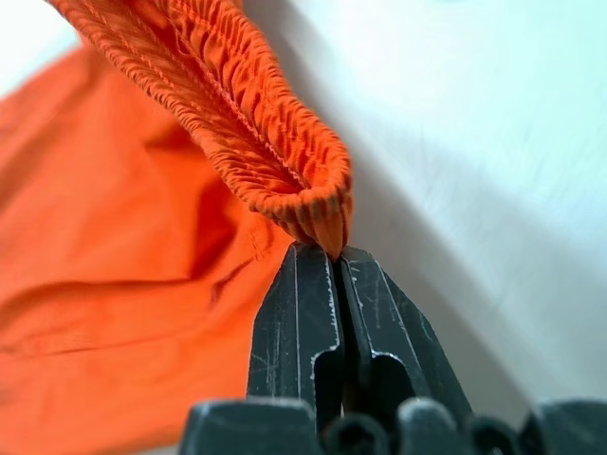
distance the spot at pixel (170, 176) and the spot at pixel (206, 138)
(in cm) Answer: About 6.2 centimeters.
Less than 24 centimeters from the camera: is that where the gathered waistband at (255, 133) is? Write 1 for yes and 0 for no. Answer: 1
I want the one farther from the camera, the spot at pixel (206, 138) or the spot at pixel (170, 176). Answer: The spot at pixel (170, 176) sits farther back.
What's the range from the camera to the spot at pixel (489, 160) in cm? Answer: Roughly 12.1 centimeters from the viewpoint.
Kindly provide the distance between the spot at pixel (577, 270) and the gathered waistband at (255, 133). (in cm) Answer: My estimate is 9.5 centimeters.
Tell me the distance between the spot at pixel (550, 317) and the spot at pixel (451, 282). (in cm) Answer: 2.6 centimeters or so.
